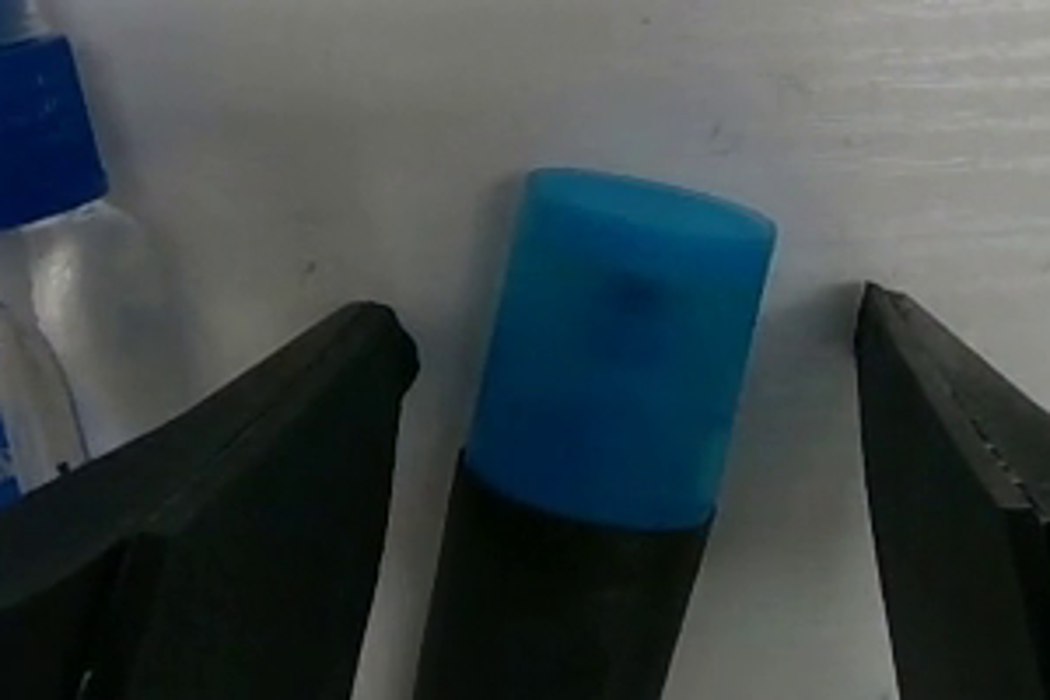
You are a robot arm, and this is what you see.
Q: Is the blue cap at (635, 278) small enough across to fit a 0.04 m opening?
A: yes
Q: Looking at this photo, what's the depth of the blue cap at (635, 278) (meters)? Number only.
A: 0.13
